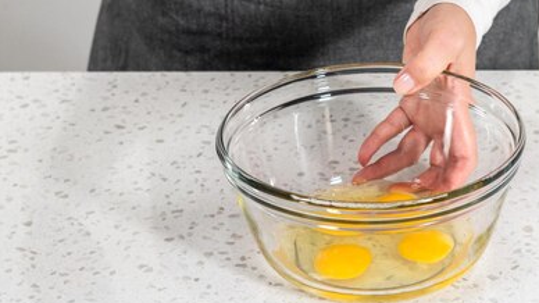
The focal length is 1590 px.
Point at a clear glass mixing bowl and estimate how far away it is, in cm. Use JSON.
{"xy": [321, 164], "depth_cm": 125.2}
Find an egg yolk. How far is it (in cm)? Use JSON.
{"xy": [342, 261], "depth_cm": 109.7}
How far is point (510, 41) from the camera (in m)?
1.576
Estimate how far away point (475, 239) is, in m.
1.111
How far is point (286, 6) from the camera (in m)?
1.493
